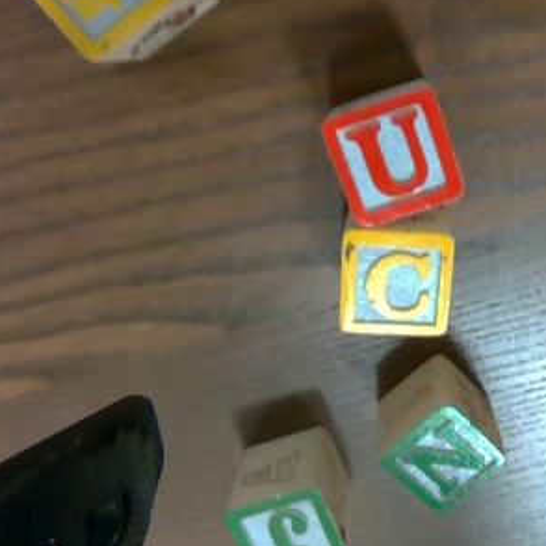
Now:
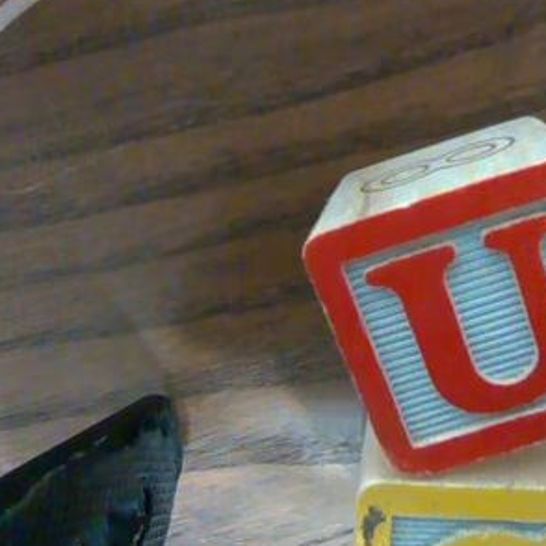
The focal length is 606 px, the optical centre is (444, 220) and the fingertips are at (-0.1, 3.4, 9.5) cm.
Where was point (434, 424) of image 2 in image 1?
[374, 200]
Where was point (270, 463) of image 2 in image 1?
[295, 266]
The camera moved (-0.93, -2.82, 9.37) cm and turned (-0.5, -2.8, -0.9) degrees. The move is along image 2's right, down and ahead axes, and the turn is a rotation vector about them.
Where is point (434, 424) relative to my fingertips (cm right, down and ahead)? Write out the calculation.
Match in image 1: (374, 200)
Lens distortion: small
Corrected for the turn = (374, 200) rotated by (0.5, 2.8, 0.9) degrees = (404, 194)
Disparity in y = 194 - 424 = -230 px
Pixels from centre = 194 - 220 = -26 px
Depth = (focal length · move down - pixels from centre · move ahead) / disparity = (606 · (-2.82) - (-26) · 9.37) / (-230) = (-1708.92 - (-243.62)) / (-230) = -1465.3 / (-230) = 6.4 cm
Right of the camera = (x - centre x) · depth / focal length = (434 - 444) · 6.4 / 606 = -0.1 cm
Down from the camera = (y - centre y) · depth / focal length = (424 - 220) · 6.4 / 606 = 2.2 cm
From the fingertips = (right, down, depth) - fingertips = (-0.1, 2.2, 6.4) - (-0.1, 3.4, 9.5) = (0.0, -1.2, -3.1) cm
Is that point where the fingertips would close? no
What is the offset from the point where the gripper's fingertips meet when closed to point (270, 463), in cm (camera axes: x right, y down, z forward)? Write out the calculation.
Match in image 1: (295, 266)
Lens distortion: small
Corrected for the turn = (295, 266) rotated by (0.5, 2.8, 0.9) degrees = (325, 258)
Disparity in y = 258 - 463 = -205 px
Pixels from centre = 258 - 220 = 38 px
Depth = (focal length · move down - pixels from centre · move ahead) / disparity = (606 · (-2.82) - 38 · 9.37) / (-205) = (-1708.92 - 356.06) / (-205) = -2064.98 / (-205) = 10.1 cm
Right of the camera = (x - centre x) · depth / focal length = (270 - 444) · 10.1 / 606 = -2.9 cm
Down from the camera = (y - centre y) · depth / focal length = (463 - 220) · 10.1 / 606 = 4.0 cm
From the fingertips = (right, down, depth) - fingertips = (-2.9, 4.0, 10.1) - (-0.1, 3.4, 9.5) = (-2.8, 0.6, 0.6) cm
Is that point where the fingertips would close? maybe
